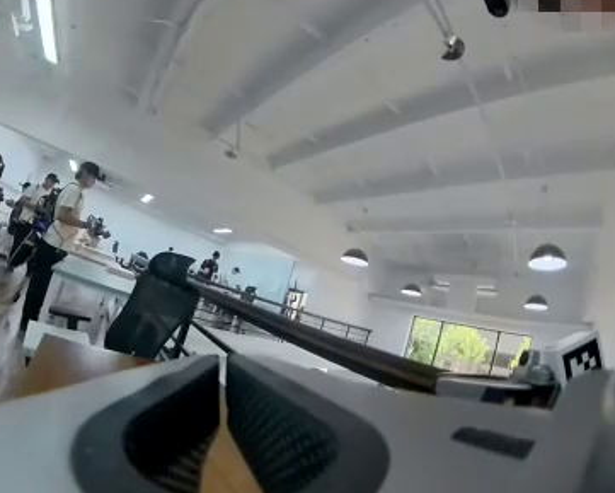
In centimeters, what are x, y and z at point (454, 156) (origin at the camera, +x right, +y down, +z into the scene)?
(225.4, -127.9, 375.1)

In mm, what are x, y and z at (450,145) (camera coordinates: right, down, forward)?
(2114, -1364, 3564)

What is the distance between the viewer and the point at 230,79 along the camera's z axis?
284.7cm

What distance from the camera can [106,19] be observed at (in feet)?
5.336

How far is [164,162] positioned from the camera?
3592mm

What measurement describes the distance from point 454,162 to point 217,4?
12.627 feet

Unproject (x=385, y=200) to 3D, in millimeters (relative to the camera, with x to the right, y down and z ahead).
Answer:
(1514, -854, 5047)

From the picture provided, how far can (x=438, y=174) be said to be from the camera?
4219 mm

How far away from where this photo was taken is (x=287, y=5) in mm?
1883

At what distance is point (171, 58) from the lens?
2204 millimetres

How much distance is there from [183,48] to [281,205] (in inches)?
135.86

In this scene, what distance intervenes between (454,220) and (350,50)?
12.741 feet

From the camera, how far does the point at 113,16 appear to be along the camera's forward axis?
1613 millimetres

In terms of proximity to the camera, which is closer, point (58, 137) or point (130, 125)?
point (58, 137)

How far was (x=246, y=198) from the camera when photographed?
4733 mm

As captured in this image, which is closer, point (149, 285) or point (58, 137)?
point (149, 285)

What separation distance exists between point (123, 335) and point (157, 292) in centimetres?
30.1

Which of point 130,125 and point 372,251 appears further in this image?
point 372,251

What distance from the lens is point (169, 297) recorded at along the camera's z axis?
45.18 inches

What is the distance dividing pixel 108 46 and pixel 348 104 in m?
3.268

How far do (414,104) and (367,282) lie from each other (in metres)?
4.194

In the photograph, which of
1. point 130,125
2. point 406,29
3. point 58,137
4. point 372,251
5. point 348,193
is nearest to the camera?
point 406,29

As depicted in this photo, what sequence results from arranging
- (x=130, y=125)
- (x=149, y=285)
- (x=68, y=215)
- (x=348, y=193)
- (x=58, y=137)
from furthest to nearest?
1. (x=348, y=193)
2. (x=130, y=125)
3. (x=58, y=137)
4. (x=68, y=215)
5. (x=149, y=285)
